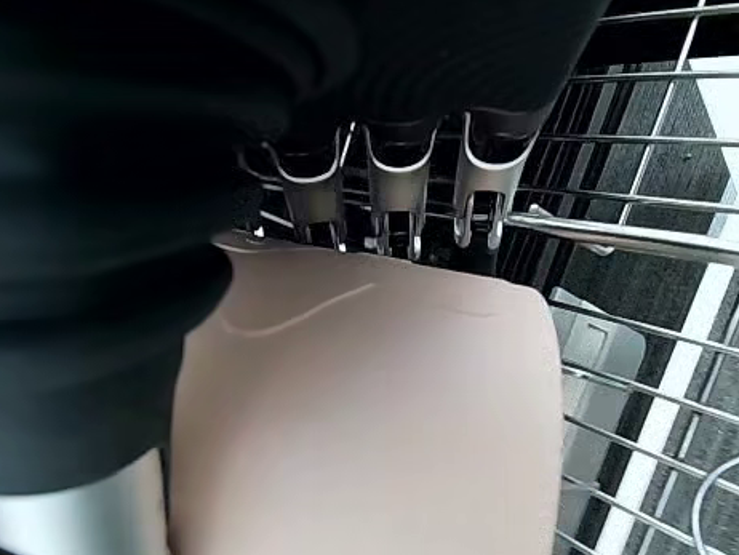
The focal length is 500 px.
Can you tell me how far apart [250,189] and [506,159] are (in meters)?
0.069

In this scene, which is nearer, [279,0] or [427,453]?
[279,0]

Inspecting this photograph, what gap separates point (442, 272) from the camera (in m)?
0.126

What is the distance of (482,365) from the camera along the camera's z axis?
114 mm

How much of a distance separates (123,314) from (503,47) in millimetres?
60

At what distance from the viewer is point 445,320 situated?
11.8 cm

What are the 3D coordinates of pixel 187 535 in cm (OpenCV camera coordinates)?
(-3.9, 5.5, 10.3)

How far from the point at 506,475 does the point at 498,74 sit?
81mm

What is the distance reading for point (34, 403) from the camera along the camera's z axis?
5.9 cm

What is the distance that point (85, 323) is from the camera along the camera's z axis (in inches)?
2.24

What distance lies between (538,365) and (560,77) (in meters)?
0.061

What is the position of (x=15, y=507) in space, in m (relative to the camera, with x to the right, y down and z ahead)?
(-0.049, 0.032, 0.067)

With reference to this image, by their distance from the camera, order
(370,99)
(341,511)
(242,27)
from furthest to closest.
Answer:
(341,511)
(370,99)
(242,27)

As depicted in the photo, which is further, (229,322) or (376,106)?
(229,322)

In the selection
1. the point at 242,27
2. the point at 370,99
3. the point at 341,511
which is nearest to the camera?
the point at 242,27

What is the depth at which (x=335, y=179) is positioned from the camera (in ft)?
0.410

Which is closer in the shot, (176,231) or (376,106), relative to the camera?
(176,231)

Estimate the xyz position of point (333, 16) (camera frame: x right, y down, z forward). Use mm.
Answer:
(-4, -29, 59)

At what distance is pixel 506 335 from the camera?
117 millimetres

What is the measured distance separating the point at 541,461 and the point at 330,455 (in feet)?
0.153

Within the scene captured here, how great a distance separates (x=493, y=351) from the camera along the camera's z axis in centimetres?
11.5

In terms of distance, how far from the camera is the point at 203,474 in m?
0.104
